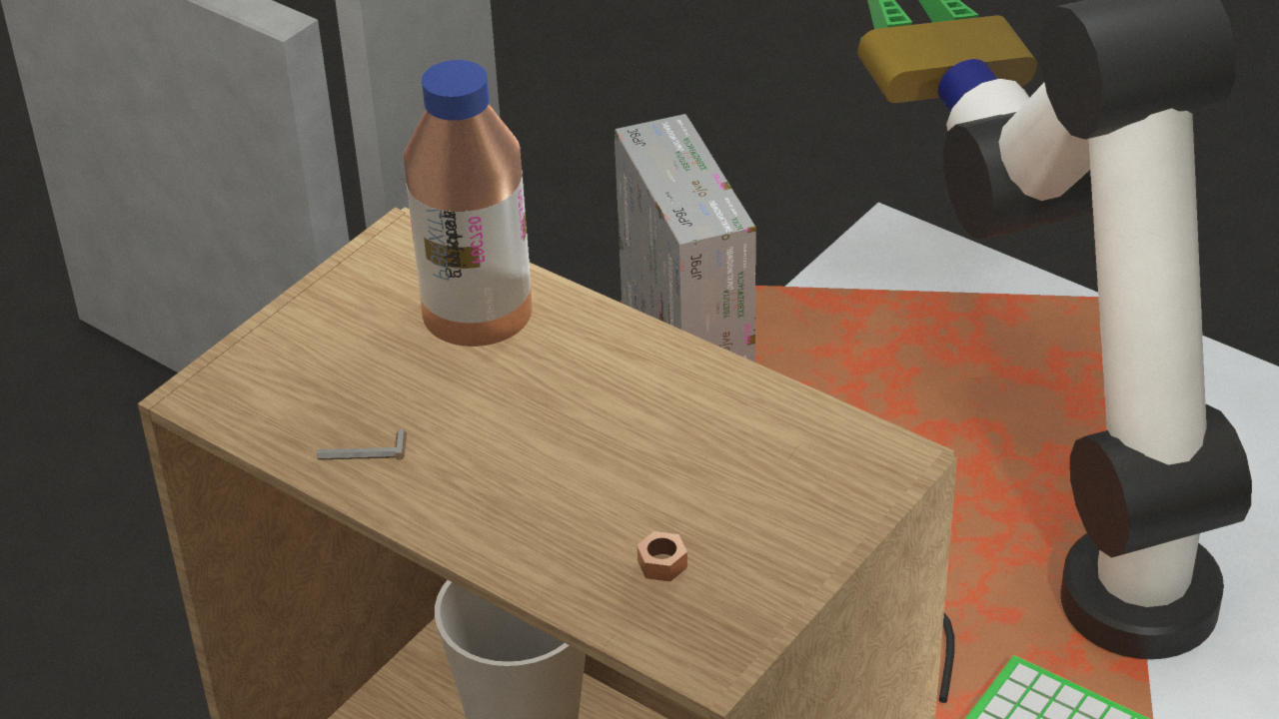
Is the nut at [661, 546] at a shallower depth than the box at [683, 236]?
yep

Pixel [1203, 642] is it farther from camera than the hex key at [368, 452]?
yep

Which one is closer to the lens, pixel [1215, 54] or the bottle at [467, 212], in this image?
the bottle at [467, 212]

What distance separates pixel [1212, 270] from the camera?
3.40 meters

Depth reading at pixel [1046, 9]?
3.95 meters

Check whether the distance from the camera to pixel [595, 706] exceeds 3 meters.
nope

